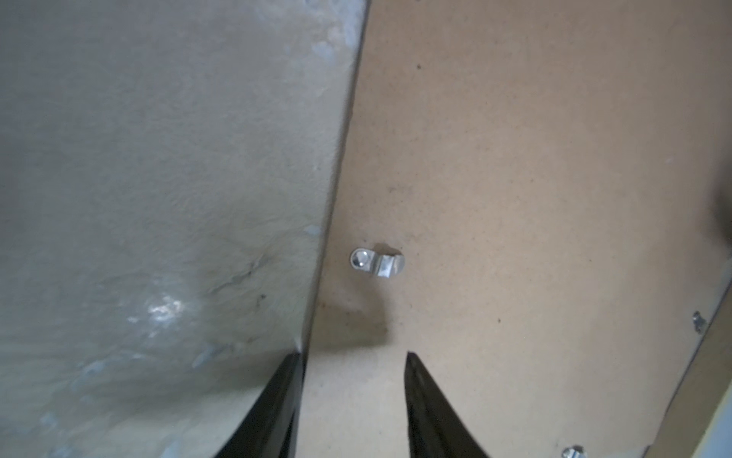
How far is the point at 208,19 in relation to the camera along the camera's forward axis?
0.210 feet

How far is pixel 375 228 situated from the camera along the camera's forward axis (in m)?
0.089

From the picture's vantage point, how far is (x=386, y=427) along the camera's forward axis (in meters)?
0.111

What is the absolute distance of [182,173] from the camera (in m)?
0.069

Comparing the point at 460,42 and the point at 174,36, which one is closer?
the point at 174,36

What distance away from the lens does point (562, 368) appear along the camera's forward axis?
14.4 cm

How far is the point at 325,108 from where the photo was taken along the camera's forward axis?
76mm

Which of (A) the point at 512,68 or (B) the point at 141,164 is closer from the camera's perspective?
(B) the point at 141,164

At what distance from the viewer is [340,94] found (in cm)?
7.7

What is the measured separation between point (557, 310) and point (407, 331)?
8.8 centimetres

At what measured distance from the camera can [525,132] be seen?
100 millimetres

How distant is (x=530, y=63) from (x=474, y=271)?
0.077 metres

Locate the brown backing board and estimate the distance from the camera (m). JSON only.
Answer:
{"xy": [515, 158], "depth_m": 0.102}

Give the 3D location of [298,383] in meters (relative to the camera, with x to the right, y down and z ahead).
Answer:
(-0.019, 0.053, 0.089)

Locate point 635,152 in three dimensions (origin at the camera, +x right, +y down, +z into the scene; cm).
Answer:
(13.8, -3.1, 12.4)

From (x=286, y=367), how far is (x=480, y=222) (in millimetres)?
88

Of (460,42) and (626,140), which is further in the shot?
(626,140)

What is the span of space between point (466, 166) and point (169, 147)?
0.095 metres
